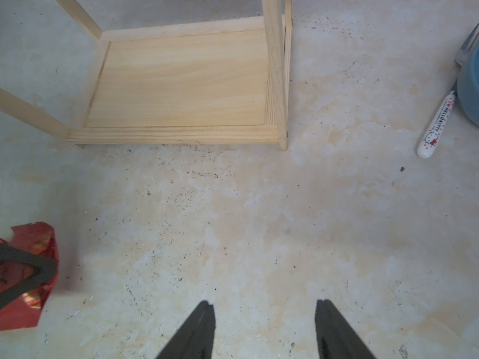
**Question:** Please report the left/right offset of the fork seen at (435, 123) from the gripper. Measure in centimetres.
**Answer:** Right 18.8 cm

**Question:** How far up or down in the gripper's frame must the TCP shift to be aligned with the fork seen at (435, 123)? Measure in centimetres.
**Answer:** Up 4.5 cm

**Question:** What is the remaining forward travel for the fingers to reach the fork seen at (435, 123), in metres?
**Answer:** 0.175 m

